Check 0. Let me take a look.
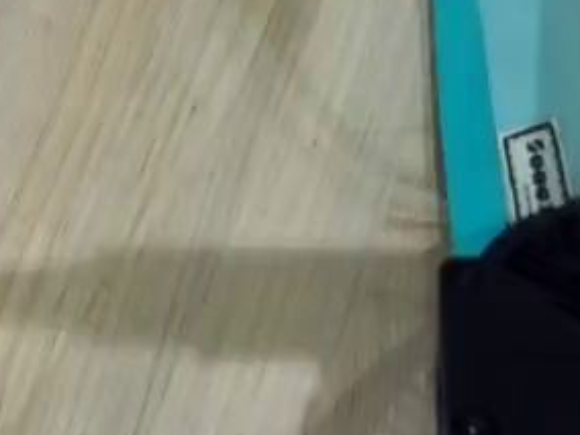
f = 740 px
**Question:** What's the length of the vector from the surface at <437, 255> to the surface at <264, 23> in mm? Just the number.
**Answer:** 99

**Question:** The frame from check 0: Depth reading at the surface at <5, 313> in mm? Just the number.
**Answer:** 247

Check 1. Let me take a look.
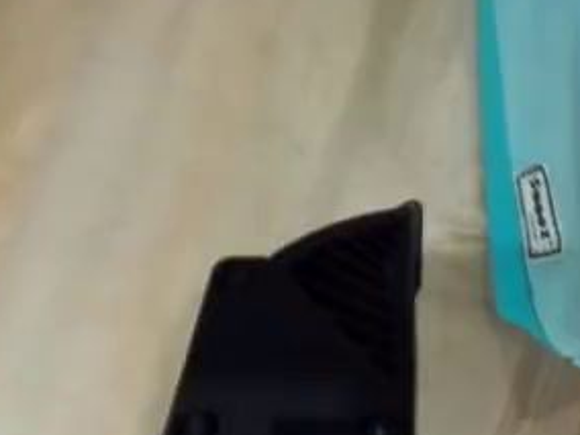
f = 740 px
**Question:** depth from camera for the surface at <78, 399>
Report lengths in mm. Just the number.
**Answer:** 337

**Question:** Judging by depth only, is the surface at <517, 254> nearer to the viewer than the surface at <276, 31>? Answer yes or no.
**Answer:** yes

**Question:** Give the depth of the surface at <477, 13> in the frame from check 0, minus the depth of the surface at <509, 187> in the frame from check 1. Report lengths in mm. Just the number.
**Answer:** -65

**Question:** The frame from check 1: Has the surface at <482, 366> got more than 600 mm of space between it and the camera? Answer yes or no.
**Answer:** no

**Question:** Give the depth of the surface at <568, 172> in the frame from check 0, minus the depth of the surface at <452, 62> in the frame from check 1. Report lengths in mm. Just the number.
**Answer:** -134

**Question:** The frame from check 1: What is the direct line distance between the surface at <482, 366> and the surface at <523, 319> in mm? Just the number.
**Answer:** 31

